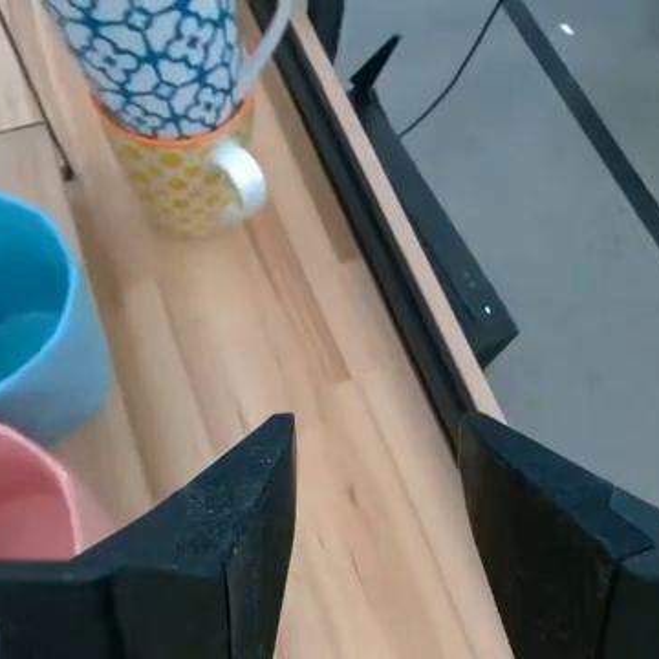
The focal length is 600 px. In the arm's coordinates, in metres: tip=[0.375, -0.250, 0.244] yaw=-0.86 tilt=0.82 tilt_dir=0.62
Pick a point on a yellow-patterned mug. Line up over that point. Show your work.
Yellow-patterned mug: at (172, 174)
Spot straight below the gripper: (306, 558)
Offset right in the image ≈ -0.079 m
Offset up in the image ≈ 0.183 m
Image right, in the arm's axes = (cos(yaw), sin(yaw)) = (cos(-0.86), sin(-0.86)) = (0.652, -0.758)
Image up, in the arm's axes = (-sin(yaw), cos(yaw)) = (0.758, 0.652)
Move = offset right × image right + offset up × image up = -0.079 × (0.652, -0.758) + 0.183 × (0.758, 0.652) = (0.087, 0.179) m
New position = tip + move = (0.375, -0.250) + (0.087, 0.179) = (0.462, -0.071) m
Distance to move = √(0.087² + 0.179²) = 0.199 m
Lined up already (within 0.02 m)? 0.199 ≥ 0.02, so no
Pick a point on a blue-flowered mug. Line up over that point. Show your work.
Blue-flowered mug: at (156, 44)
Spot straight below the gripper: (306, 558)
Offset right in the image ≈ -0.075 m
Offset up in the image ≈ 0.184 m
Image right, in the arm's axes = (cos(yaw), sin(yaw)) = (cos(-0.86), sin(-0.86)) = (0.652, -0.758)
Image up, in the arm's axes = (-sin(yaw), cos(yaw)) = (0.758, 0.652)
Move = offset right × image right + offset up × image up = -0.075 × (0.652, -0.758) + 0.184 × (0.758, 0.652) = (0.091, 0.177) m
New position = tip + move = (0.375, -0.250) + (0.091, 0.177) = (0.466, -0.073) m
Distance to move = √(0.091² + 0.177²) = 0.199 m
Lined up already (within 0.02 m)? 0.199 ≥ 0.02, so no
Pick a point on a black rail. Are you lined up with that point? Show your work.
Black rail: at (388, 238)
Spot straight below the gripper: (306, 558)
Offset right in the image ≈ 0.050 m
Offset up in the image ≈ 0.196 m
Image right, in the arm's axes = (cos(yaw), sin(yaw)) = (cos(-0.86), sin(-0.86)) = (0.652, -0.758)
Image up, in the arm's axes = (-sin(yaw), cos(yaw)) = (0.758, 0.652)
Move = offset right × image right + offset up × image up = 0.050 × (0.652, -0.758) + 0.196 × (0.758, 0.652) = (0.181, 0.090) m
New position = tip + move = (0.375, -0.250) + (0.181, 0.090) = (0.556, -0.160) m
Distance to move = √(0.181² + 0.090²) = 0.202 m
Lined up (within 0.02 m)? 0.202 ≥ 0.02, so no
